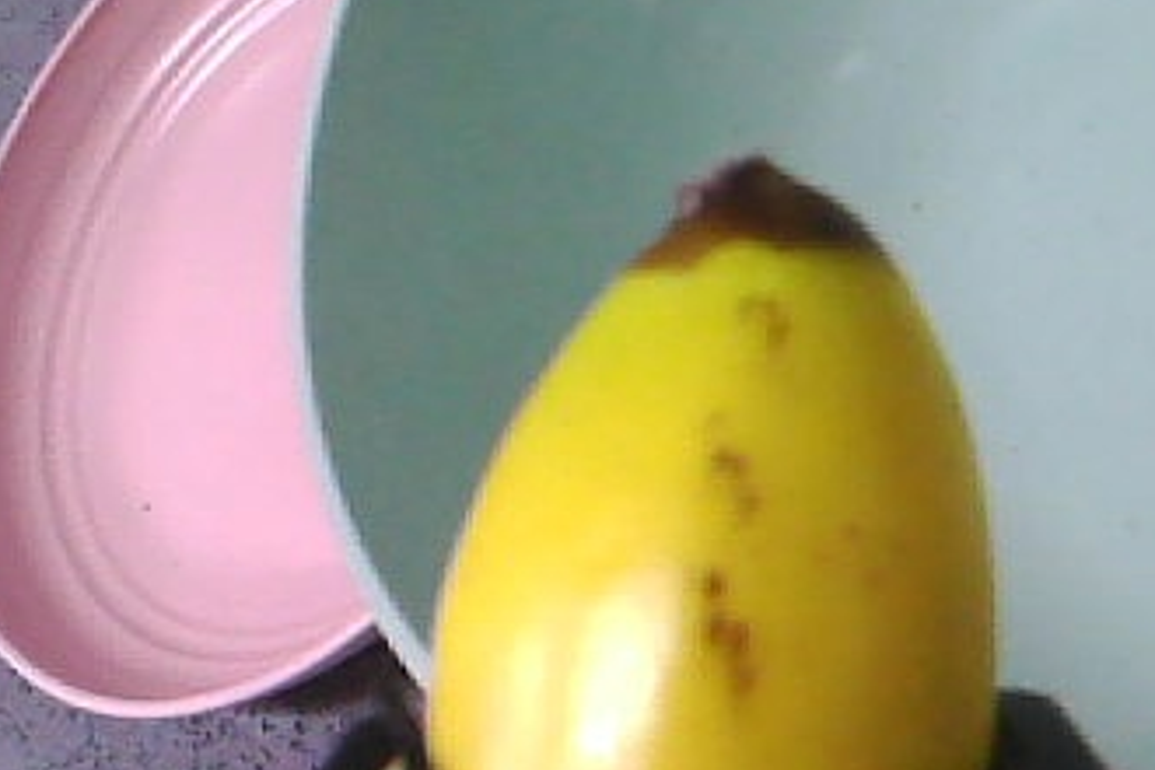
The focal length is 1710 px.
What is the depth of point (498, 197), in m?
0.261
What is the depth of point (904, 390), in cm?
10.1
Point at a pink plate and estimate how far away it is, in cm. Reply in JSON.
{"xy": [131, 505], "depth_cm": 38.6}
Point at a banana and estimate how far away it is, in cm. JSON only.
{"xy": [715, 694], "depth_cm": 9.2}
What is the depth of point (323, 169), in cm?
24.5
